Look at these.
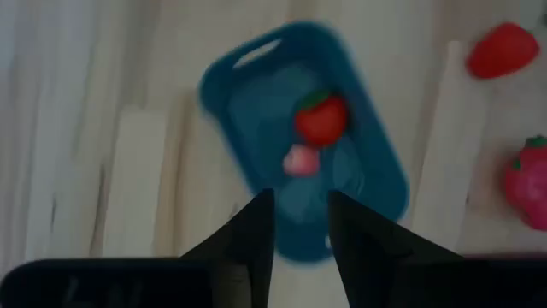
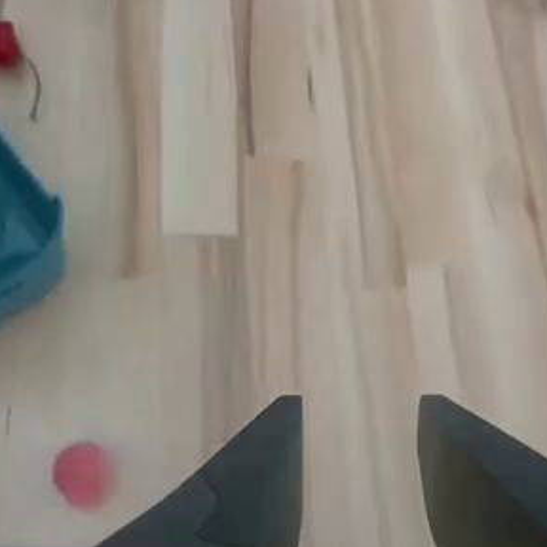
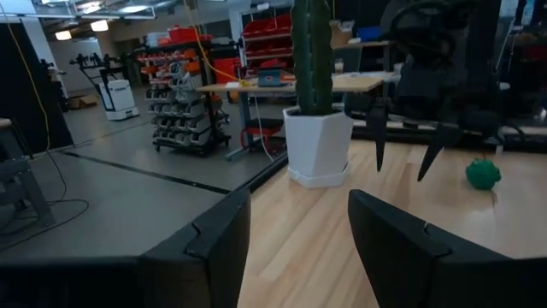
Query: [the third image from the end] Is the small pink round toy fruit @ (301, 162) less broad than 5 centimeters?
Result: Yes.
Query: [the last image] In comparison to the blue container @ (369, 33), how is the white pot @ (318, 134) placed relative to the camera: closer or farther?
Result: Closer.
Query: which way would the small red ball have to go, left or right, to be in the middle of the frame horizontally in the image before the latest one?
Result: Right.
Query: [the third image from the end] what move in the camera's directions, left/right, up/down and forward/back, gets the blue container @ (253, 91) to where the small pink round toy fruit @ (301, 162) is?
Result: Right 4 centimeters; down 6 centimeters; back 1 centimeter.
